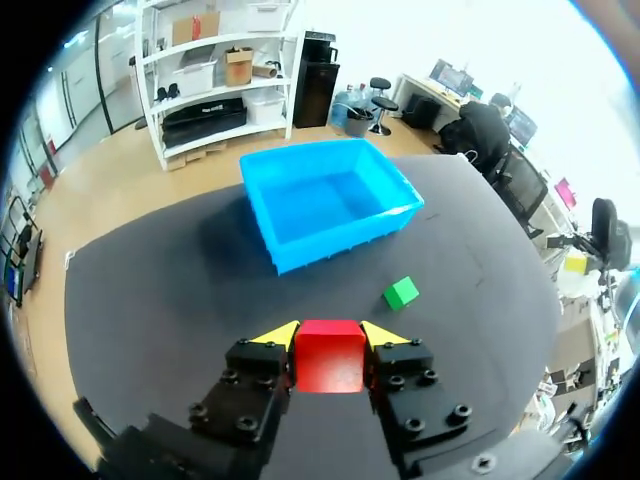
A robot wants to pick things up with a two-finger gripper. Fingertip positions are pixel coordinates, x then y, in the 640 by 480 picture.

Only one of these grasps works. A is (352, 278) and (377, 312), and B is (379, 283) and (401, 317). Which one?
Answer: B

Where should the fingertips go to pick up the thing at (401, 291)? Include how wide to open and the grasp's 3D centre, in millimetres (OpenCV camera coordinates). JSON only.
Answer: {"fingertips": [[386, 275], [410, 316]], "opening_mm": 66, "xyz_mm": [93, 69, 268]}

